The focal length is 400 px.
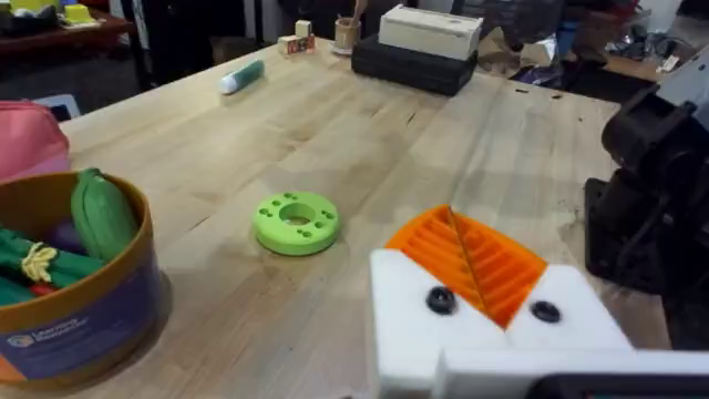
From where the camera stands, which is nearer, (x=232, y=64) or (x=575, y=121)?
(x=575, y=121)

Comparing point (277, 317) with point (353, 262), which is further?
point (353, 262)

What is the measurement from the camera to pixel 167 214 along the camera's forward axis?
1.426 feet

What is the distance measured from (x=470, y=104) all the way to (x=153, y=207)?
1.901 ft

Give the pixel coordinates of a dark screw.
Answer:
(440,299)

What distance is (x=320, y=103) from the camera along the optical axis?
71.2 cm

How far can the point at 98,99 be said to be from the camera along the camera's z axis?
2.693 metres

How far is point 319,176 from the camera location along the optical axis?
52.0cm

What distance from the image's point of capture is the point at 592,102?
0.831 metres

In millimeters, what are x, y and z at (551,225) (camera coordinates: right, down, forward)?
(235, 26, 476)

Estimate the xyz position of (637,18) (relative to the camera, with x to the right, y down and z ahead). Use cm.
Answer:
(107.2, -69.4, 151.1)

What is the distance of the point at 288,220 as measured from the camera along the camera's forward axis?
43.5 centimetres

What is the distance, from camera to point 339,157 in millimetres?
561

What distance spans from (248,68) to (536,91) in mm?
594

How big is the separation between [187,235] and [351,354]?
210 millimetres

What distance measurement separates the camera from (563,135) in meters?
0.685

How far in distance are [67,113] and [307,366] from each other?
1.462m

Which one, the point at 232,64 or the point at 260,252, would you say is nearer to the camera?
the point at 260,252
